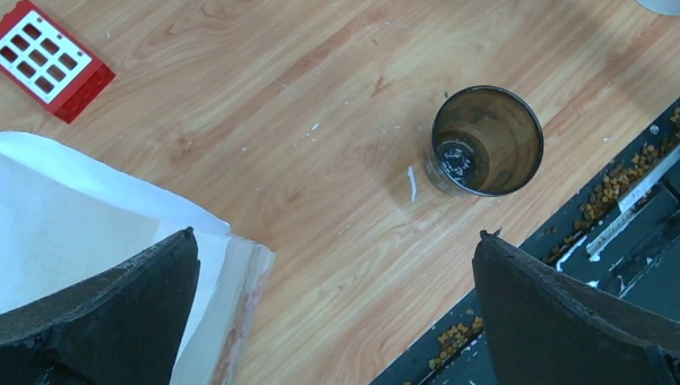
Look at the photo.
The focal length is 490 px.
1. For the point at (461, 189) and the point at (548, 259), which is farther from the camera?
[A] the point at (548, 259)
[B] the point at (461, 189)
A
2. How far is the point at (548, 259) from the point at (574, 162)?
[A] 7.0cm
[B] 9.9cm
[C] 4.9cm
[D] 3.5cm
B
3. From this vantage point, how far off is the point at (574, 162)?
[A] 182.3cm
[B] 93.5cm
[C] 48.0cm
C
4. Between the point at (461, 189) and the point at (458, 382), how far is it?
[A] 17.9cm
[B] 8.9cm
A
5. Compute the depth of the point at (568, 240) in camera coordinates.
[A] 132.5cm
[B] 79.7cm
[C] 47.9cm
C
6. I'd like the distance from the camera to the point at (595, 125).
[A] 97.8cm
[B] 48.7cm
B
